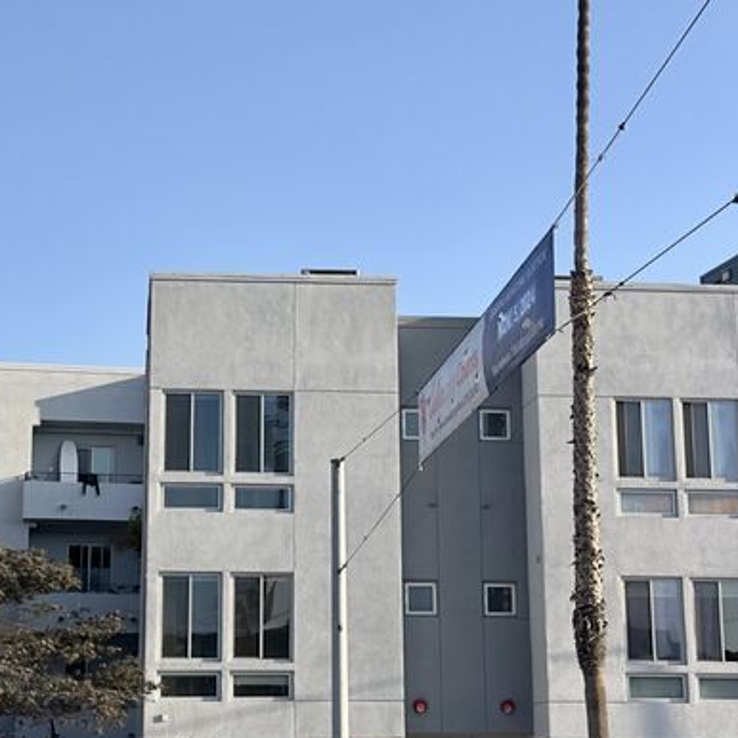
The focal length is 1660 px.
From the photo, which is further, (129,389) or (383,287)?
(129,389)

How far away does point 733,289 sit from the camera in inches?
1328

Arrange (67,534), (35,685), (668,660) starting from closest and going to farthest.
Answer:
(35,685)
(668,660)
(67,534)

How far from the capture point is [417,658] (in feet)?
108

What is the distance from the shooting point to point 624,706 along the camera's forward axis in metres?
31.7

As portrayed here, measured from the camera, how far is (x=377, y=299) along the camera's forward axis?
33.4 meters

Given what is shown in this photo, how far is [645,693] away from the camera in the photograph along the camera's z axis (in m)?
31.9

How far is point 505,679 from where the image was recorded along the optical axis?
33.0m

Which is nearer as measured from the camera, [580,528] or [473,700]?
[580,528]

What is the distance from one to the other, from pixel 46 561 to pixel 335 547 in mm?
4890

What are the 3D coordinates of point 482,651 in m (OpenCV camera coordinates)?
(2.24, 5.57, 33.10)

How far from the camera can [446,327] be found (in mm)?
34785

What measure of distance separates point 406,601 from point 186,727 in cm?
512

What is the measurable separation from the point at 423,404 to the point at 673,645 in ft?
30.0

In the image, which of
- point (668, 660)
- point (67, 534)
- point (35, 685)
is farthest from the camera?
point (67, 534)

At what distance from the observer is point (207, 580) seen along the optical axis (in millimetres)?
31872

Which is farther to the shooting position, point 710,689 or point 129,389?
point 129,389

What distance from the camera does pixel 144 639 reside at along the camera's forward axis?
31336 mm

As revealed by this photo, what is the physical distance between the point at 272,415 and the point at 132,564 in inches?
629

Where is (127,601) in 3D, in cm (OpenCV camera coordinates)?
(-676, 649, 4624)

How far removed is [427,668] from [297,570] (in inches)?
131

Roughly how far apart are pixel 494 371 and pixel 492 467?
456 inches

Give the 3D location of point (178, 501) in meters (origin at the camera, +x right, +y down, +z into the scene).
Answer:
(-3.69, 2.58, 32.08)
